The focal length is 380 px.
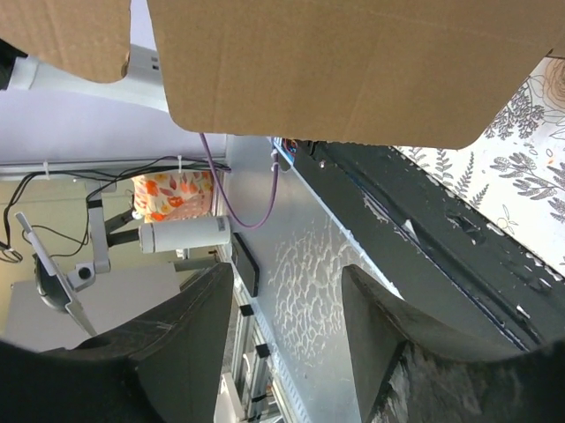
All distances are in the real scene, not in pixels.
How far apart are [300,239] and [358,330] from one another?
1.575ft

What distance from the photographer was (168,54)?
0.137 meters

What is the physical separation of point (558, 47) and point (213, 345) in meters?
0.209

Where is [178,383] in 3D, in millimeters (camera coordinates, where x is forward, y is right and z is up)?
(78, -21, -35)

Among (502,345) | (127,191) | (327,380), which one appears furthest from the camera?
(127,191)

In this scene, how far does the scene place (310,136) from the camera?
18.0cm

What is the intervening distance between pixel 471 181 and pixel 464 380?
10.91 inches

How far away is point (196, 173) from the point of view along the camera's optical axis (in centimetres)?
96.0

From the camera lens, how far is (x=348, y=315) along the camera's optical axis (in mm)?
131

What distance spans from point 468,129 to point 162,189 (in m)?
0.848

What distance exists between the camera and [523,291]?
0.260 metres

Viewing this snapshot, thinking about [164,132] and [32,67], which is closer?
[32,67]

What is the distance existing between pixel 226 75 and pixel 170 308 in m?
0.095

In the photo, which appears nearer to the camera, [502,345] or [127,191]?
[502,345]

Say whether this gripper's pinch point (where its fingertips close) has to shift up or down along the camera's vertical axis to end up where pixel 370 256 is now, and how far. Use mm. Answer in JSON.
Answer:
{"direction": "down", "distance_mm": 29}

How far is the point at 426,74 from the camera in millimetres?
166

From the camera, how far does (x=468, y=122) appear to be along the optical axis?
0.194 m

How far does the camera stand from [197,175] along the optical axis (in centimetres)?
96.7

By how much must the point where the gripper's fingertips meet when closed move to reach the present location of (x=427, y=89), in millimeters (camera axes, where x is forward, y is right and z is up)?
(23, 64, 76)

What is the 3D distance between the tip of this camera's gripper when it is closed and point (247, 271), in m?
0.695

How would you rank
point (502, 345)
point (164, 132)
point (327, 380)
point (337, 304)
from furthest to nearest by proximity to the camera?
1. point (164, 132)
2. point (327, 380)
3. point (337, 304)
4. point (502, 345)

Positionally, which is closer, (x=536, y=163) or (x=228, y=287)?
(x=228, y=287)

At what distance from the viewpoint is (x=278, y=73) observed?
0.152m

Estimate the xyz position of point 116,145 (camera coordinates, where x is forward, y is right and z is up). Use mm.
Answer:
(811, -351, 138)

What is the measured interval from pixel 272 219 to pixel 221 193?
1.077ft

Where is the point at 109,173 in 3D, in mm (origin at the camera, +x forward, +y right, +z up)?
(831, -373, 83)

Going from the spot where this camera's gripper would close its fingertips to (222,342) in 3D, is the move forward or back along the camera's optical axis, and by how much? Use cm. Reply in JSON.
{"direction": "back", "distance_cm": 2.5}
